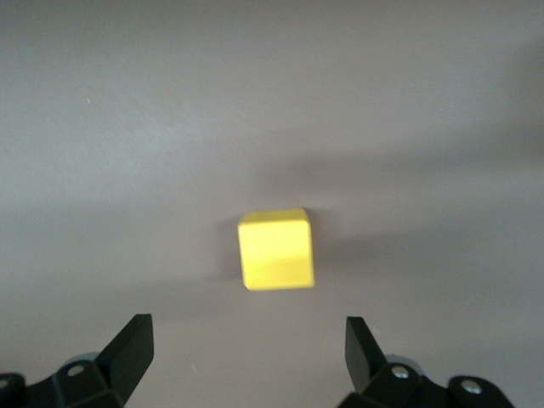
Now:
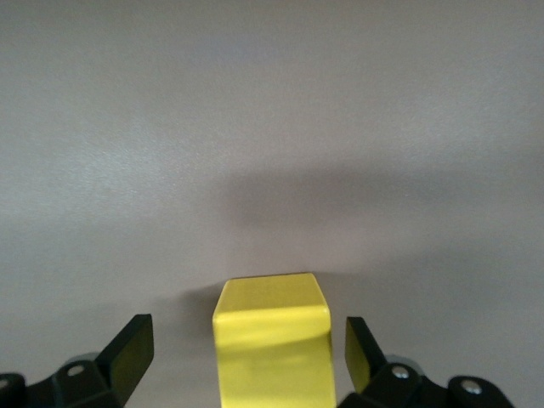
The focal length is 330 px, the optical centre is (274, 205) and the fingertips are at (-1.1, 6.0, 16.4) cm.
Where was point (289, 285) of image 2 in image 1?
[287, 212]
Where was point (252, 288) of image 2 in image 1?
[262, 213]
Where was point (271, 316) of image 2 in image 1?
[274, 225]
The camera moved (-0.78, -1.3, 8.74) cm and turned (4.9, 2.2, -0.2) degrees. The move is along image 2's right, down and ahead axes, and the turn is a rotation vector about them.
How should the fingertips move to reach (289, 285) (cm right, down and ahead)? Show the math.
Match in image 1: (287, 212)
Lens distortion: small
Without the rotation = (287, 212) rotated by (-4.9, -2.2, 0.2) degrees = (274, 240)
Shift in y = 240 - 285 = -45 px
Pixels from centre = 240 - 205 = 35 px
Depth = (focal length * move down - pixels from centre * move ahead) / shift = (330 * (-1.3) - 35 * 8.74) / (-45) = (-429 - 305.9) / (-45) = -734.9 / (-45) = 16.3 cm
Right of the camera = (x - centre x) * depth / focal length = (289 - 274) * 16.3 / 330 = 0.7 cm
Down from the camera = (y - centre y) * depth / focal length = (285 - 205) * 16.3 / 330 = 4.0 cm
From the fingertips = (right, down, depth) - fingertips = (0.7, 4.0, 16.3) - (-1.1, 6.0, 16.4) = (1.8, -2.0, -0.1) cm
Between the fingers? no
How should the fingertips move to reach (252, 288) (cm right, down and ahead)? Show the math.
Match in image 1: (262, 213)
Lens distortion: small
Without the rotation = (262, 213) rotated by (-4.9, -2.2, 0.2) degrees = (249, 241)
Shift in y = 241 - 288 = -47 px
Pixels from centre = 241 - 205 = 36 px
Depth = (focal length * move down - pixels from centre * move ahead) / shift = (330 * (-1.3) - 36 * 8.74) / (-47) = (-429 - 314.64) / (-47) = -743.64 / (-47) = 15.8 cm
Right of the camera = (x - centre x) * depth / focal length = (252 - 274) * 15.8 / 330 = -1.1 cm
Down from the camera = (y - centre y) * depth / focal length = (288 - 205) * 15.8 / 330 = 4.0 cm
From the fingertips = (right, down, depth) - fingertips = (-1.1, 4.0, 15.8) - (-1.1, 6.0, 16.4) = (0.0, -2.0, -0.6) cm
Between the fingers? no
